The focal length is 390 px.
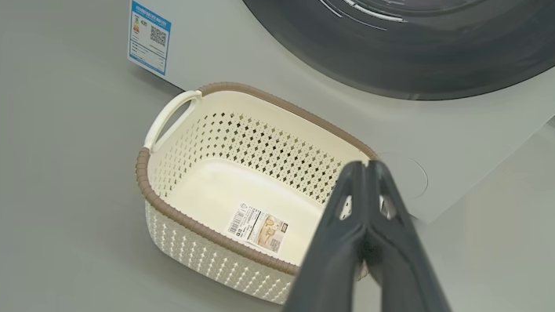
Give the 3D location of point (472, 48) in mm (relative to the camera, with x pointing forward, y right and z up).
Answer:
(384, 213, 117)

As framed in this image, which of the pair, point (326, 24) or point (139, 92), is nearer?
point (326, 24)

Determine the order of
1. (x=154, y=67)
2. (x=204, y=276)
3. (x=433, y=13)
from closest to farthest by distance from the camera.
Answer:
(x=433, y=13) < (x=204, y=276) < (x=154, y=67)

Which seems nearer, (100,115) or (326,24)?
(326,24)

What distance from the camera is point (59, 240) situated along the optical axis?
0.51 m

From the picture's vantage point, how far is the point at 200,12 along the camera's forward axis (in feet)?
1.80

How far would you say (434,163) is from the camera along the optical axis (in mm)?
547

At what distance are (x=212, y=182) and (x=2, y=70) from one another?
0.35m

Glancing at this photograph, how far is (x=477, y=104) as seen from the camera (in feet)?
1.49

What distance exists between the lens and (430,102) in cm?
48.4

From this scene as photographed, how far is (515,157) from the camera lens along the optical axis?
0.91 metres

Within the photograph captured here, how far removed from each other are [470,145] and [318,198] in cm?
24.4

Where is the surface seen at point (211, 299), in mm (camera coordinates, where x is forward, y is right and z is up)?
(509, -76, -172)

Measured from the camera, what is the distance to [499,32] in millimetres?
362

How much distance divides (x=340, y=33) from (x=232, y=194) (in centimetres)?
28.7

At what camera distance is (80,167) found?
57.2cm

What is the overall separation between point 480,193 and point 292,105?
1.639ft

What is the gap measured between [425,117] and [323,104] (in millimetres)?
150

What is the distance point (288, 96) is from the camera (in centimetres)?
58.1

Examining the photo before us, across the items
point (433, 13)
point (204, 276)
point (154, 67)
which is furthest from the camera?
point (154, 67)

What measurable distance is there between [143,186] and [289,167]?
24.9 centimetres

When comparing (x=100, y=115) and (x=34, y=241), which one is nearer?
(x=34, y=241)

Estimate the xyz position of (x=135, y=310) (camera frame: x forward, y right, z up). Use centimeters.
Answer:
(48.2, -15.3, -17.0)
